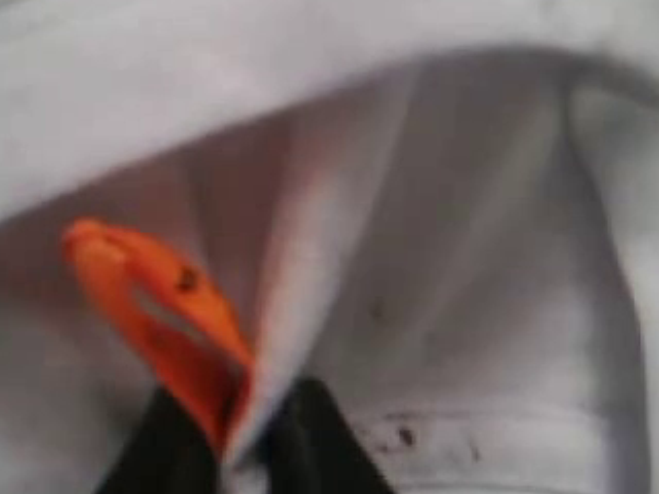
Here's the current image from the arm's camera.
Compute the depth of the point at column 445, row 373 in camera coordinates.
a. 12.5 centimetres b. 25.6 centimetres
a.
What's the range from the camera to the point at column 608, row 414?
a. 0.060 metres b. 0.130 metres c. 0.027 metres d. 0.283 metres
b.
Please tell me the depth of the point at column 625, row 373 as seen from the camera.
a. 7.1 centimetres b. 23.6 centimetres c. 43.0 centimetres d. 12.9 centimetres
d.
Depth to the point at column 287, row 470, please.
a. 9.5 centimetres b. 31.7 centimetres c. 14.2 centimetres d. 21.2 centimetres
a.
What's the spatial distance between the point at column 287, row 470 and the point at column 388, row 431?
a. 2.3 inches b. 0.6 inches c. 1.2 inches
c.
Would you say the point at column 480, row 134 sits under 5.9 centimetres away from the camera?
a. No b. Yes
a.
